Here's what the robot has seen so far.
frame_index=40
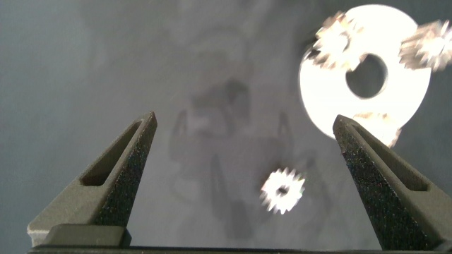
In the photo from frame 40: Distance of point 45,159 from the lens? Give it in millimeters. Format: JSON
{"answer_mm": 243}
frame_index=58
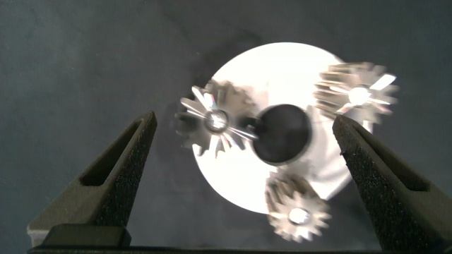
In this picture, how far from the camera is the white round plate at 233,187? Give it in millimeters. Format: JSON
{"answer_mm": 193}
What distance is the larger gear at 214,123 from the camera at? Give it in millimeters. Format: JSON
{"answer_mm": 144}
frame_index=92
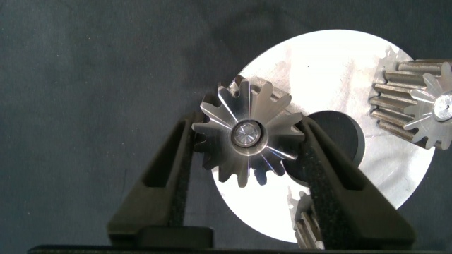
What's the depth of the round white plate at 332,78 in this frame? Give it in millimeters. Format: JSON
{"answer_mm": 129}
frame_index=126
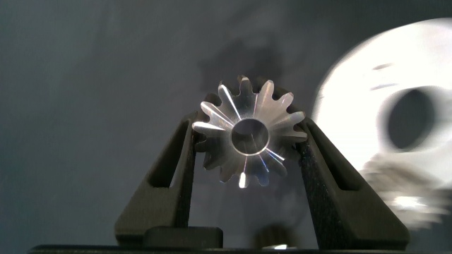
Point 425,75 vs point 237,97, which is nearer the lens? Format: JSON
{"answer": "point 237,97"}
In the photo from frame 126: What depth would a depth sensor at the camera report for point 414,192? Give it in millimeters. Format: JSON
{"answer_mm": 181}
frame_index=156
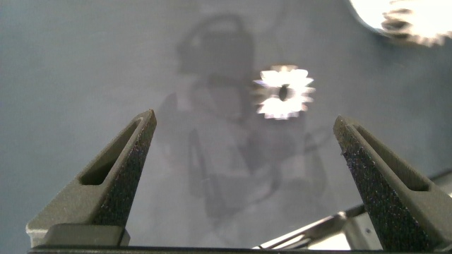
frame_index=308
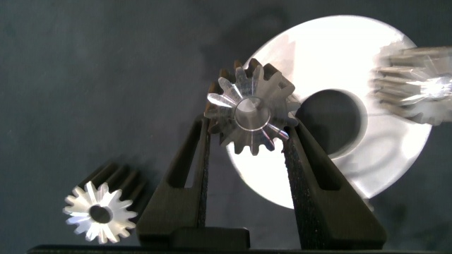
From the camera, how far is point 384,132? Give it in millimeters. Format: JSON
{"answer_mm": 159}
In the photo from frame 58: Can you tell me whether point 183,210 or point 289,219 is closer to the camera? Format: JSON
{"answer": "point 289,219"}
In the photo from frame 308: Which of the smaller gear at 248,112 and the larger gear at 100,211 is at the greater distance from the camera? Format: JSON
{"answer": "larger gear"}
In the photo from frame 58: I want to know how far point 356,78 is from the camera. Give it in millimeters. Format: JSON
{"answer_mm": 146}
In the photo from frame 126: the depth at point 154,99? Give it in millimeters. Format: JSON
{"answer_mm": 179}
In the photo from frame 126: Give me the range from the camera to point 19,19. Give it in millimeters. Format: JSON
{"answer_mm": 167}
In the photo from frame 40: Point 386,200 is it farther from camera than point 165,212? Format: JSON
{"answer": false}
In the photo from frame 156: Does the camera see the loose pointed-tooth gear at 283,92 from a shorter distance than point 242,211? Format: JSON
{"answer": true}
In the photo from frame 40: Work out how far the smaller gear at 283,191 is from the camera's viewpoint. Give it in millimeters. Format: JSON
{"answer_mm": 256}
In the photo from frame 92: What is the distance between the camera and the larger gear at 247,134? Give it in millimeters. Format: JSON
{"answer_mm": 107}
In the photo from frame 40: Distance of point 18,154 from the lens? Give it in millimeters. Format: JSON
{"answer_mm": 241}
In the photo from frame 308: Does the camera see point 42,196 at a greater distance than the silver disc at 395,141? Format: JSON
{"answer": true}
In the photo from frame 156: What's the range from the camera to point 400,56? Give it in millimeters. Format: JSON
{"answer_mm": 196}
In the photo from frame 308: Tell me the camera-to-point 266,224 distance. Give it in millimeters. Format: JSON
{"answer_mm": 192}
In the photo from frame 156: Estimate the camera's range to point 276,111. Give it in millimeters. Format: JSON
{"answer_mm": 204}
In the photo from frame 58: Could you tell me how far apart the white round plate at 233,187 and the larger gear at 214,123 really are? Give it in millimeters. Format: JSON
{"answer_mm": 73}
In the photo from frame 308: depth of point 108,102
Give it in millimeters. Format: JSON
{"answer_mm": 163}
